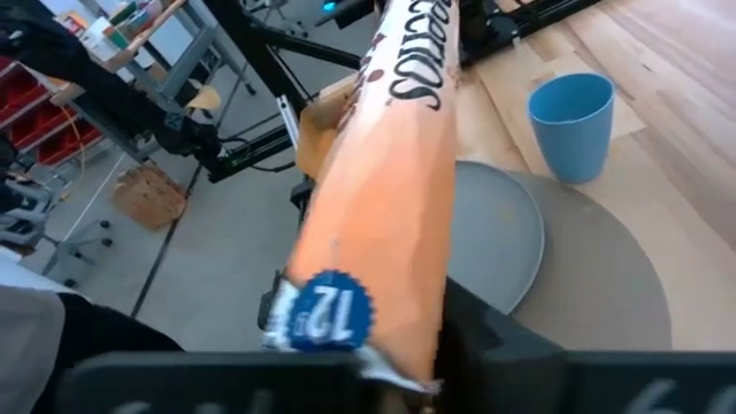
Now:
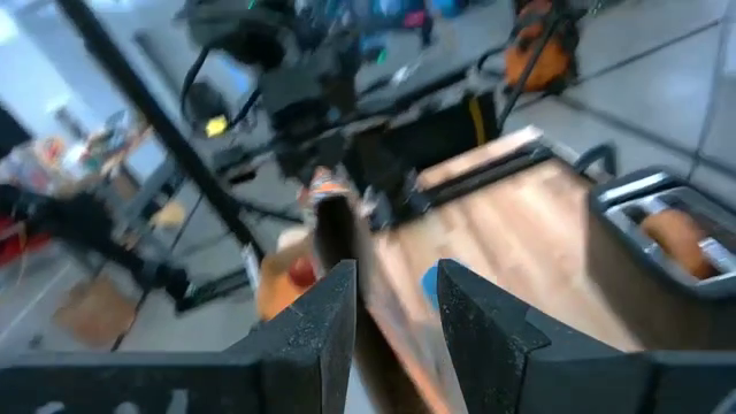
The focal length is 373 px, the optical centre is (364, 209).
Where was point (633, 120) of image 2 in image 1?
out of view
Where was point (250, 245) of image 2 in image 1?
[284, 97]
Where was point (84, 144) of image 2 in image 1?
[107, 19]
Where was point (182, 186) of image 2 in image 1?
[217, 68]
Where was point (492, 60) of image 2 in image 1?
out of view
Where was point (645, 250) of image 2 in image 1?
out of view
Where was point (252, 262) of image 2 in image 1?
[289, 114]
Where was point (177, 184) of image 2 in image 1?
[211, 66]
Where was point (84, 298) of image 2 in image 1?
[136, 182]
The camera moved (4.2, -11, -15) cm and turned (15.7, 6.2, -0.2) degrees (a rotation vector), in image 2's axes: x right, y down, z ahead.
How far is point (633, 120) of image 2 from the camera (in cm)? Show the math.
Match in image 1: out of view, so can't triangulate
Estimated depth ≈ 225.0 cm
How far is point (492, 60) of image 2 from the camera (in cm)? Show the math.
Match in image 1: out of view, so can't triangulate
Estimated depth ≈ 331.5 cm
